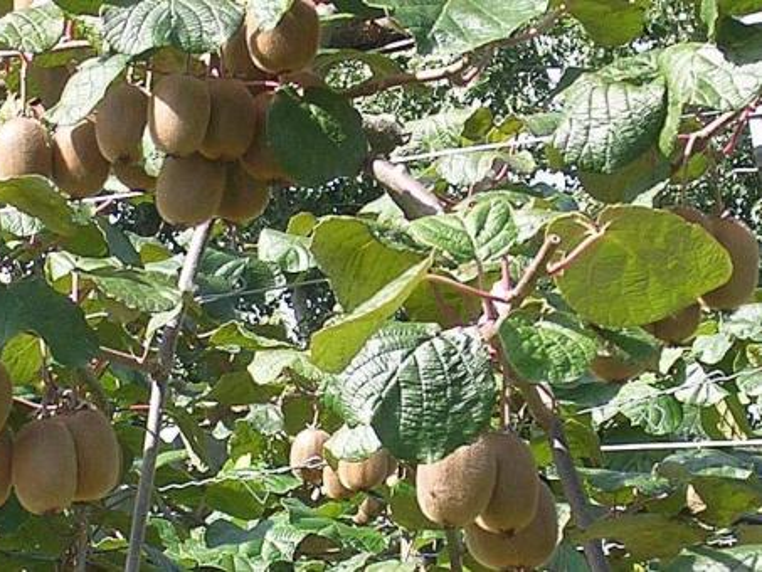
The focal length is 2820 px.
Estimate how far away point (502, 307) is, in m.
1.728
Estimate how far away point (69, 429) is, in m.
1.961
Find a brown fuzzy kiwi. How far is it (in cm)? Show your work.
Location: (508, 483)
Opposite edges: (507, 530), (512, 433)
Apparent size = √((512 - 507)² + (530 - 433)²) = 97 px
Real size ≈ 6.3 cm
Depth = focal length · real size / apparent size = 2820 · 6.3 / 97 = 183.2 cm
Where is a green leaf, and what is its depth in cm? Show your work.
Location: (638, 266)
Opposite edges: (555, 276), (730, 261)
Apparent size = √((730 - 555)² + (276 - 261)²) = 176 px
Real size ≈ 10.5 cm
Depth = focal length · real size / apparent size = 2820 · 10.5 / 176 = 168.2 cm
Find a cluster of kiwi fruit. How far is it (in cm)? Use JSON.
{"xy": [27, 453], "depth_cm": 193.6}
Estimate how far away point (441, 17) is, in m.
1.849
